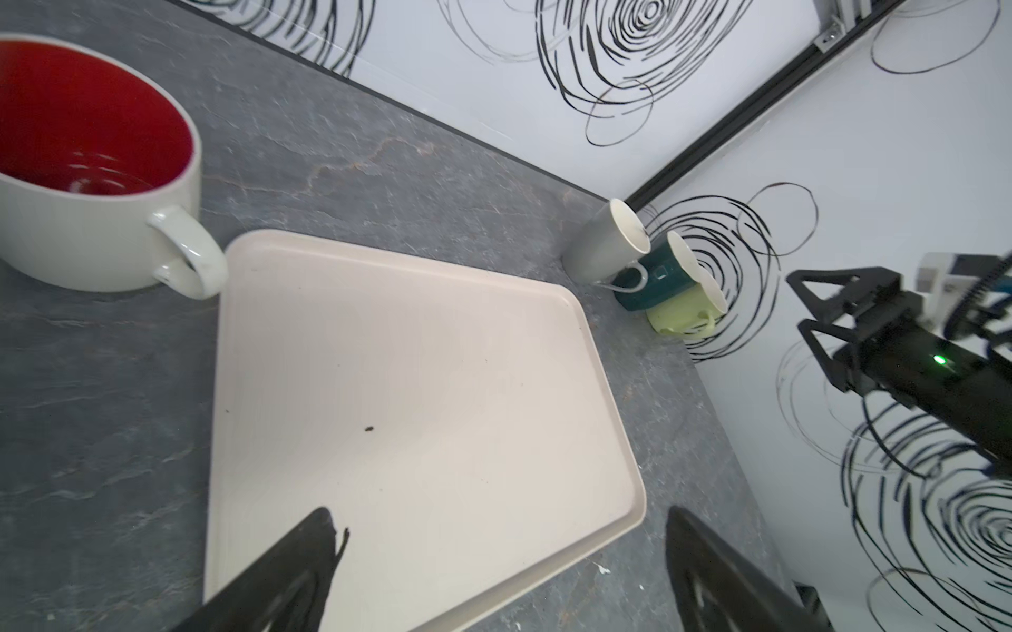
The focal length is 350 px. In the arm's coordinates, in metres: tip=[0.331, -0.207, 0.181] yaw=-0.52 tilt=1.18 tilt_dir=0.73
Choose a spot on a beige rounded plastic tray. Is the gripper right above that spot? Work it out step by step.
Beige rounded plastic tray: pixel (416, 404)
Spot straight below the gripper: (323, 553)
Gap right in the picture ≈ 0.045 m
Gap up in the picture ≈ 0.096 m
Picture right, in the arm's axes = (cos(yaw), sin(yaw)) = (cos(-0.52), sin(-0.52)) = (0.868, -0.497)
Picture up, in the arm's axes = (-sin(yaw), cos(yaw)) = (0.497, 0.868)
Move = gap right · picture right + gap up · picture up = 0.045 · (0.868, -0.497) + 0.096 · (0.497, 0.868) = (0.087, 0.061) m
Goal = tip + move = (0.331, -0.207) + (0.087, 0.061) = (0.418, -0.146) m
Length of the move = √(0.087² + 0.061²) = 0.106 m
Lined up (within 0.02 m)? 0.106 ≥ 0.02, so no
